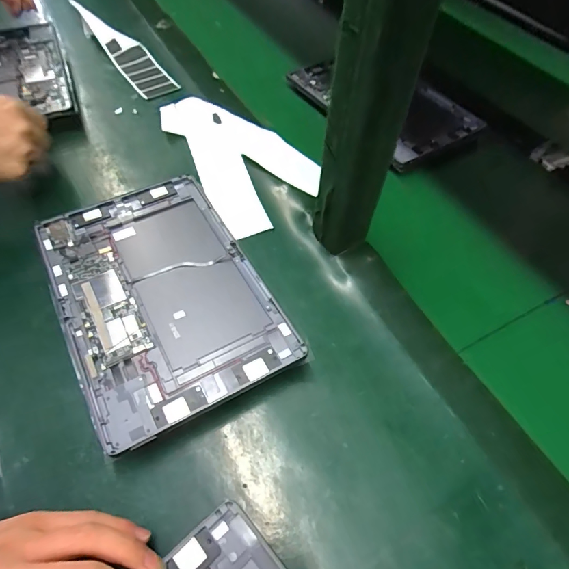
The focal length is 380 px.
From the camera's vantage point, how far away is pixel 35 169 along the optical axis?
18.88 inches

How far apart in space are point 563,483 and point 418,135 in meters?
0.422

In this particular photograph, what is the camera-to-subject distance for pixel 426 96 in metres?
0.580

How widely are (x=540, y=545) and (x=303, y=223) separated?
0.336 meters

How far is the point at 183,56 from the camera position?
2.142ft

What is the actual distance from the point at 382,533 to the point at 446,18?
0.826 meters

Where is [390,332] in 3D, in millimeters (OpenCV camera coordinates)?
(98, 45, 350)

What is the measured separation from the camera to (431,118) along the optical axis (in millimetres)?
543

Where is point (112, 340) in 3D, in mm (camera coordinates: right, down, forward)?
(-142, 47, 313)

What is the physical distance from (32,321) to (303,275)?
0.261 m

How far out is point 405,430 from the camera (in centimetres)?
30.1

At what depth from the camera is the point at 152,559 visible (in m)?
0.214

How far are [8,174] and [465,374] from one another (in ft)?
1.555

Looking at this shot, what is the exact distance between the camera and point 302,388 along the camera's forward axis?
0.324 m

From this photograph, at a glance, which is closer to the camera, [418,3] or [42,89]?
[418,3]

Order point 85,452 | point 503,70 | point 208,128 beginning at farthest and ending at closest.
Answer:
1. point 503,70
2. point 208,128
3. point 85,452

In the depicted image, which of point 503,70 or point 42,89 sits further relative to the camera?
point 503,70

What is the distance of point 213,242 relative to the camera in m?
0.377

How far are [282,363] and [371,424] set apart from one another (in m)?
0.089

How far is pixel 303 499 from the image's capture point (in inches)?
10.69

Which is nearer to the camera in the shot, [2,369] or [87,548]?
[87,548]

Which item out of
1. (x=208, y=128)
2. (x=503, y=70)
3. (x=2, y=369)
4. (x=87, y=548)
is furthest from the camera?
(x=503, y=70)

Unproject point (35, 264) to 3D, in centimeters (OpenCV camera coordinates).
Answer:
(-31.0, -2.4, 47.9)
